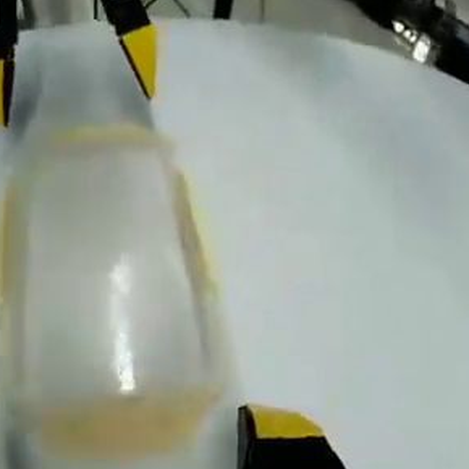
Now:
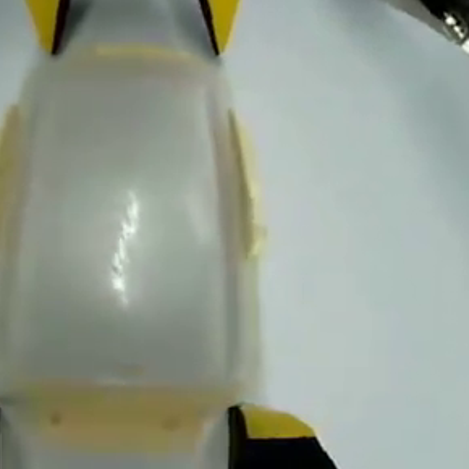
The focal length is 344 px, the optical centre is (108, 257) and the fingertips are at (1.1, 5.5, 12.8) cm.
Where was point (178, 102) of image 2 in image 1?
[137, 174]
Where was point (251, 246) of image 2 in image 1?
[206, 276]
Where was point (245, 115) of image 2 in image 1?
[190, 171]
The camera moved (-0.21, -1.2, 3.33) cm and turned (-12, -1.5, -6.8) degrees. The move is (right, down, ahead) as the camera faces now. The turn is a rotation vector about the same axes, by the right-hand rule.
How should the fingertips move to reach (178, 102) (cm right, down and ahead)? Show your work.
Same point in image 1: (137, 174)
Lens distortion: too large to triangulate
Depth by eye ~ 16.6 cm
Right of the camera ~ 3.7 cm
Down from the camera ~ -8.2 cm
Offset = (right, down, depth) - fingertips = (3.7, -8.2, 16.6) - (1.1, 5.5, 12.8) = (2.6, -13.7, 3.8) cm
Is that point where the fingertips would close? no
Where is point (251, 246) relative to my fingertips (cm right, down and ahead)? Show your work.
Same point in image 1: (206, 276)
Lens distortion: too large to triangulate
Depth by eye ~ 14.1 cm
Right of the camera ~ 6.3 cm
Down from the camera ~ -0.5 cm
Offset = (right, down, depth) - fingertips = (6.3, -0.5, 14.1) - (1.1, 5.5, 12.8) = (5.2, -6.0, 1.3) cm
Is that point where the fingertips would close? no
